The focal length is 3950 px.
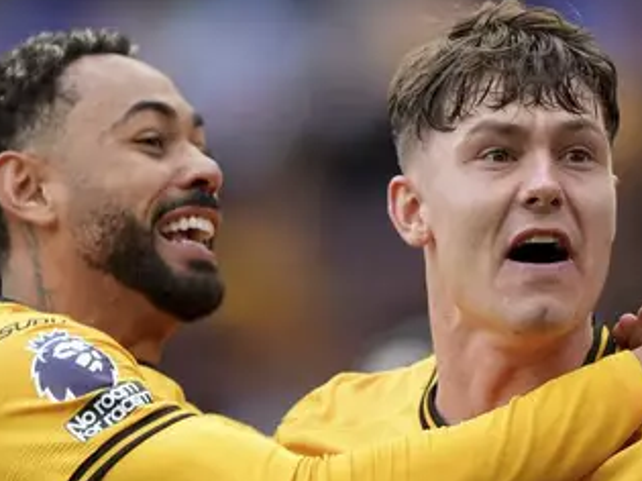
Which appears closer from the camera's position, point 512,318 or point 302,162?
point 512,318

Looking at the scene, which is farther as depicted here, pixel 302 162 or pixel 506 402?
pixel 302 162

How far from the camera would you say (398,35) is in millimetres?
20557

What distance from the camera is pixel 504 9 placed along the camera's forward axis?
29.5 feet

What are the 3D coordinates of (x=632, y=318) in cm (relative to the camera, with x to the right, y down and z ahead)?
(70, 18, 882)

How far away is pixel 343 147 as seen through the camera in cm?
2043

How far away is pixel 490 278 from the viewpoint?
8.52 metres

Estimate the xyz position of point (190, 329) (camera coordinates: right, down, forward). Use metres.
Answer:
(-0.66, 0.45, 19.98)

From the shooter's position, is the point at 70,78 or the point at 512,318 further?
the point at 70,78

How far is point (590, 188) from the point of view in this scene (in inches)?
333

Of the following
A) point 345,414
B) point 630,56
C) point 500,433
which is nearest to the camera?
point 500,433

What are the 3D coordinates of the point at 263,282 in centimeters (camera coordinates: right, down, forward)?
(-30, 22, 2046)

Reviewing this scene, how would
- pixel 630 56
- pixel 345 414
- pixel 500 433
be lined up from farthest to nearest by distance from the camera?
pixel 630 56 → pixel 345 414 → pixel 500 433

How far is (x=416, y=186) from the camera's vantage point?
894 cm

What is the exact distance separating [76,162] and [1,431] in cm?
163

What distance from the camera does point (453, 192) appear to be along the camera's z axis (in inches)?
338

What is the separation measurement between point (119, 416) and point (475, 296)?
2.69 ft

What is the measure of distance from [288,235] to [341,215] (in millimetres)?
442

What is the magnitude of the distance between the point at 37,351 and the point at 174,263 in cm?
132

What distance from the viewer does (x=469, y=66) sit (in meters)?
8.69

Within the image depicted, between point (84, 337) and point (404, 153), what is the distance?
2.80 ft

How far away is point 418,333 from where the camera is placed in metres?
17.9

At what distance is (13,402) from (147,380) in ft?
2.84
